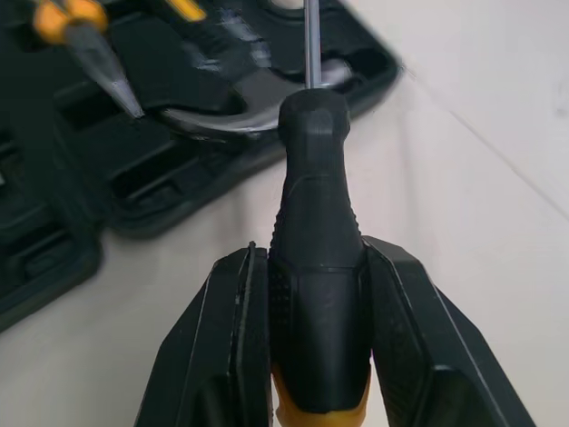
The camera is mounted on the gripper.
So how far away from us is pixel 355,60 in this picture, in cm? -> Around 20.7 centimeters
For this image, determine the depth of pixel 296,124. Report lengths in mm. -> Around 95 millimeters
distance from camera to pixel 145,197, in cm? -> Around 16.9 centimeters
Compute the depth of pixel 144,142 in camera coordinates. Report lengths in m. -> Around 0.180 meters
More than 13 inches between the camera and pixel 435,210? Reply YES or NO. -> NO
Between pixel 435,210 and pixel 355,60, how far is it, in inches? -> Around 3.8 inches
